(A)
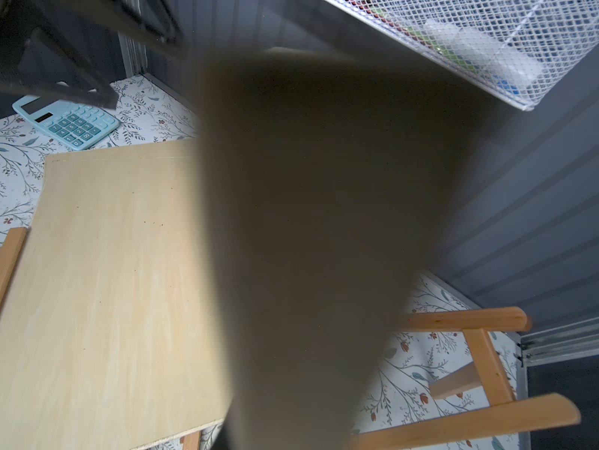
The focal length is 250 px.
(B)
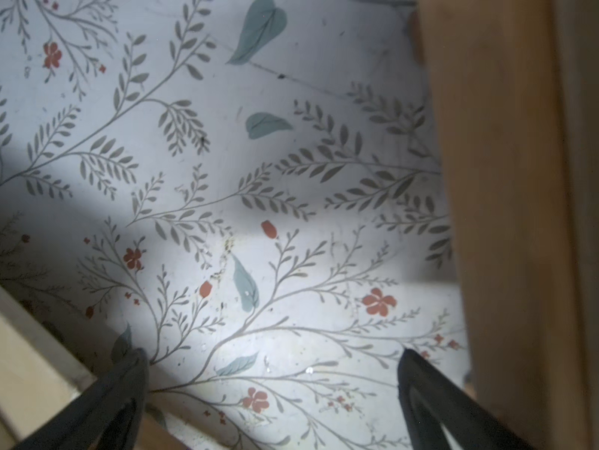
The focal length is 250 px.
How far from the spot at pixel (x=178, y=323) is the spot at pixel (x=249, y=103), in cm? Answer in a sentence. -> distance from the spot at pixel (x=249, y=103) to the spot at pixel (x=178, y=323) is roughly 12.6 centimeters
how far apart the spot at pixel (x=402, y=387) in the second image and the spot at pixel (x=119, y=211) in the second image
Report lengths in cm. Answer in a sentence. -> The distance separating the spot at pixel (x=402, y=387) in the second image and the spot at pixel (x=119, y=211) in the second image is roughly 16.6 centimeters.
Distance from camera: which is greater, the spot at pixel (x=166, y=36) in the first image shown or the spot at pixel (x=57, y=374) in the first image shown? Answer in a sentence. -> Seen from the camera, of the spot at pixel (x=166, y=36) in the first image shown and the spot at pixel (x=57, y=374) in the first image shown the further one is the spot at pixel (x=57, y=374) in the first image shown.
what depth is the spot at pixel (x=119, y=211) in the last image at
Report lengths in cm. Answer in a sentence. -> In camera coordinates, the spot at pixel (x=119, y=211) in the last image has a depth of 14.2 centimeters.
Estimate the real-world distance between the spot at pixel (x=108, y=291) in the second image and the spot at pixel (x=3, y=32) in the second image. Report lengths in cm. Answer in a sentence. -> As the crow flies, the spot at pixel (x=108, y=291) in the second image to the spot at pixel (x=3, y=32) in the second image is 15.7 centimeters.
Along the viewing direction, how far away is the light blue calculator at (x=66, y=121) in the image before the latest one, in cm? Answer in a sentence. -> The light blue calculator at (x=66, y=121) in the image before the latest one appears at a camera distance of 48.0 centimeters.
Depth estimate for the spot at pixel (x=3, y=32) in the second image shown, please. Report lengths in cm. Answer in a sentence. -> The camera is separated from the spot at pixel (x=3, y=32) in the second image shown by 13.2 centimeters.
